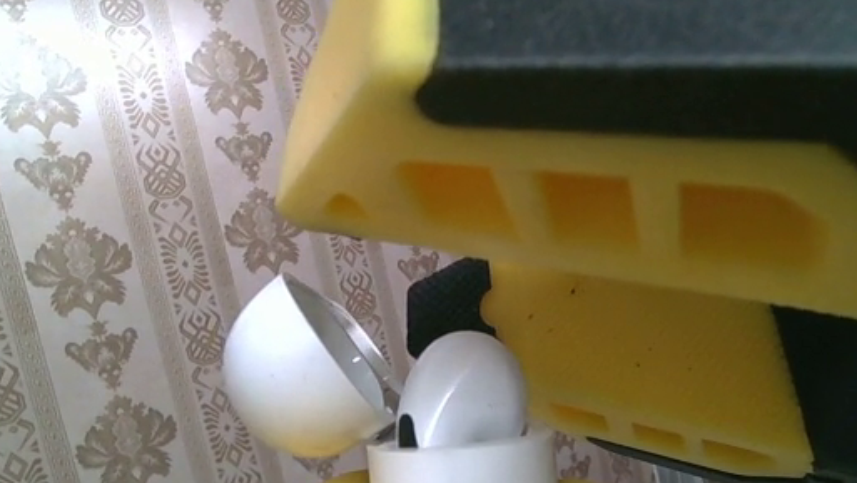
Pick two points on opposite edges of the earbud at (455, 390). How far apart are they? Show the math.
Actual size ≈ 1.4 cm
Edge pixels: (403, 390), (525, 390)
Size in the image = 525 - 403 = 122 px
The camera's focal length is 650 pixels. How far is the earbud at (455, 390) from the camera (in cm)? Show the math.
Distance = focal length · actual size / size in the image = 650 · 1.4 / 122 = 7.5 cm
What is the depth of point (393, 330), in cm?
61.8
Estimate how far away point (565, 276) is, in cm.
10.5
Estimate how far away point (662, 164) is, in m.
0.041
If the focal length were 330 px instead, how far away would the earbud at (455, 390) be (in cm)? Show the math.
Distance = focal length · actual size / size in the image = 330 · 1.4 / 122 = 3.8 cm
